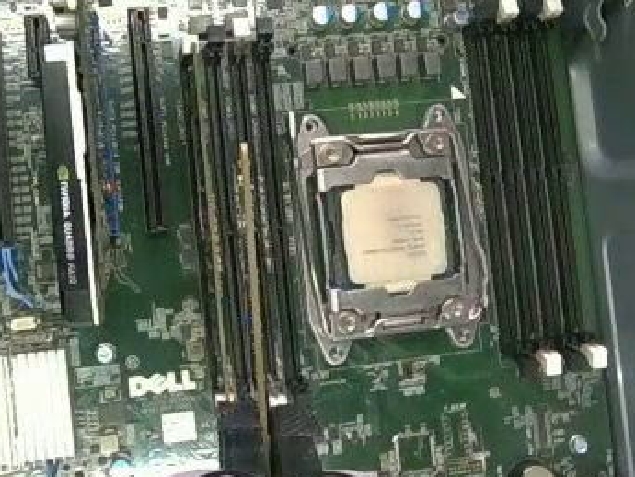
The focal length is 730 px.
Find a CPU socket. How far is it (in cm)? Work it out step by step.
Pixel: (392, 253)
Edges: (301, 242), (474, 217)
Size in pixels = √((474 - 301)² + (242 - 217)²) = 175 px
Real size ≈ 7.5 cm
Depth = focal length · real size / size in pixels = 730 · 7.5 / 175 = 31.3 cm
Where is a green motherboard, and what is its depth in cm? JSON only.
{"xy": [433, 406], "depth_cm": 30.2}
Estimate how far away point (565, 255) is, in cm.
31.0
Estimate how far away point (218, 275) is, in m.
0.293
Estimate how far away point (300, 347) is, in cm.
29.7
